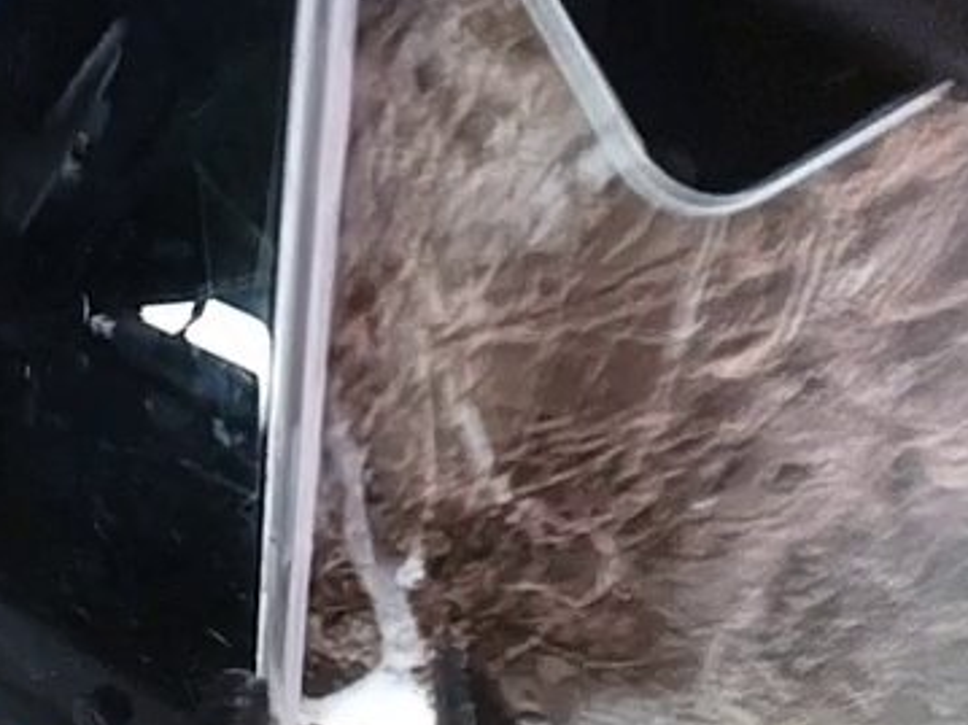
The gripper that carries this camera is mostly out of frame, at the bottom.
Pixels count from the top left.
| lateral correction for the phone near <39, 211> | Left |
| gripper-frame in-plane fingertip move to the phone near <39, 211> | 36 mm to the left, 46 mm up |
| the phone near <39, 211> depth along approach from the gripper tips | 31 mm |
